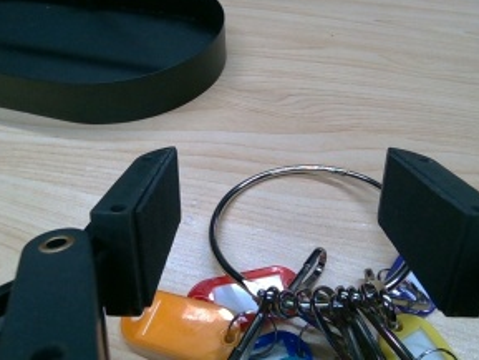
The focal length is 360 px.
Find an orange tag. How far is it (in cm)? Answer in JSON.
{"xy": [183, 330], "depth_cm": 13.0}
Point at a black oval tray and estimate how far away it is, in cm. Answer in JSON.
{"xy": [80, 47], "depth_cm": 28.5}
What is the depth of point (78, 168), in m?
0.196
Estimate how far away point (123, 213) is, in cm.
6.8
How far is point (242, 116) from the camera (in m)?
0.227
